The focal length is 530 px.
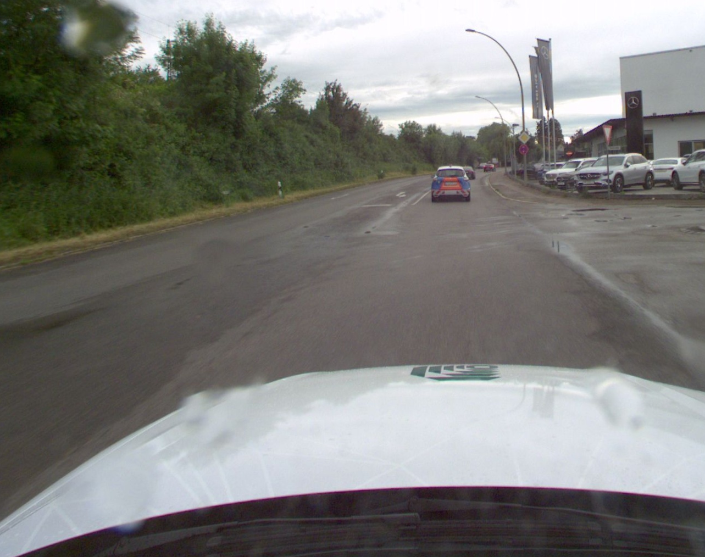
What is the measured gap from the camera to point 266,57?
38.6 meters

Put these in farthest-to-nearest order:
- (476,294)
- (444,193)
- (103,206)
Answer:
(444,193)
(103,206)
(476,294)

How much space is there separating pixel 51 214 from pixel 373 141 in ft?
171

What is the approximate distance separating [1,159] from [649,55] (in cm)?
4719

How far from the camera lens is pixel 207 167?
1044 inches

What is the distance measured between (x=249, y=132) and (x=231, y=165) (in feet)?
7.73

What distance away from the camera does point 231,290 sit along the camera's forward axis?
7.47 metres

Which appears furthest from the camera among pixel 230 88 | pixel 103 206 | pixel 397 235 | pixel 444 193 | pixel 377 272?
pixel 230 88

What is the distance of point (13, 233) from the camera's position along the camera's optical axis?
47.8 feet

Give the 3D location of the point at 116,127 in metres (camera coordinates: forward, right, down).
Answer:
(20.73, -8.53, -5.58)

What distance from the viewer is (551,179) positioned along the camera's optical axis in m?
28.1

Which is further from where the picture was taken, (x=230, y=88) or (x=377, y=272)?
(x=230, y=88)

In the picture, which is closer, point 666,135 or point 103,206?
point 103,206

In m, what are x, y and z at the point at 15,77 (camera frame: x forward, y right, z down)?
(16.82, -9.77, -5.94)

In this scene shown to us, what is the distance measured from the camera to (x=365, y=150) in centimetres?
5986

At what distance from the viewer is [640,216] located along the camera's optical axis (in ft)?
45.3

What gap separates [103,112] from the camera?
20.8 meters

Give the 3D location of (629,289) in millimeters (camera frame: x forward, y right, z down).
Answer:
(6247, 3406, 180)

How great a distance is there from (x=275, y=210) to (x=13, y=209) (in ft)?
30.4

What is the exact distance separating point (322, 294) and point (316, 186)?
32474mm

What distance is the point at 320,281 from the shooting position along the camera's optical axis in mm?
7698

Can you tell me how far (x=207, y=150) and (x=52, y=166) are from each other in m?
10.4
